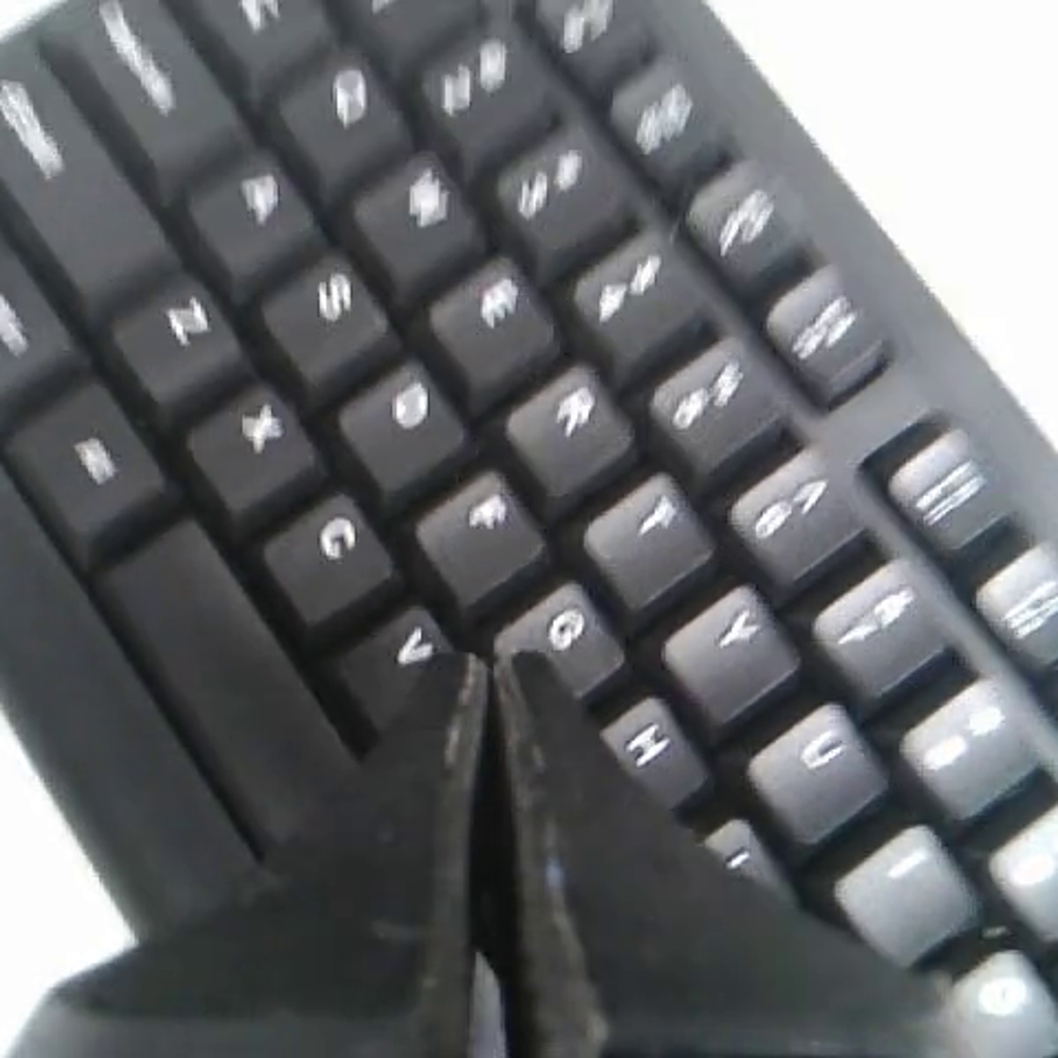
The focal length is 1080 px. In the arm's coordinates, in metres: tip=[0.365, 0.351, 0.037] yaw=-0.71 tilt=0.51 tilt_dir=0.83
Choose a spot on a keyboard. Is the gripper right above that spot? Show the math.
Keyboard: pixel (283, 351)
Going straight down, the gripper lands at: (478, 763)
Gap right in the picture ≈ -0.028 m
Gap up in the picture ≈ 0.056 m
Picture right, in the arm's axes = (cos(yaw), sin(yaw)) = (cos(-0.71), sin(-0.71)) = (0.758, -0.652)
Picture up, in the arm's axes = (-sin(yaw), cos(yaw)) = (0.652, 0.758)
Move = gap right · picture right + gap up · picture up = -0.028 · (0.758, -0.652) + 0.056 · (0.652, 0.758) = (0.015, 0.061) m
New position = tip + move = (0.365, 0.351) + (0.015, 0.061) = (0.380, 0.412) m
Distance to move = √(0.015² + 0.061²) = 0.063 m
Lined up (within 0.02 m)? 0.063 ≥ 0.02, so no
